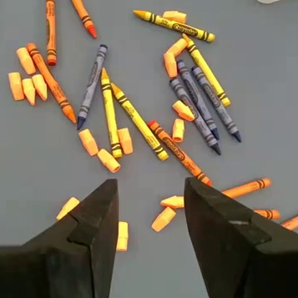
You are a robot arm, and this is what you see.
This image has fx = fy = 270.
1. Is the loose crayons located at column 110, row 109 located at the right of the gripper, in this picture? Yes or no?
no
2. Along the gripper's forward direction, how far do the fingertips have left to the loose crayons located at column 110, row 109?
16.5 cm
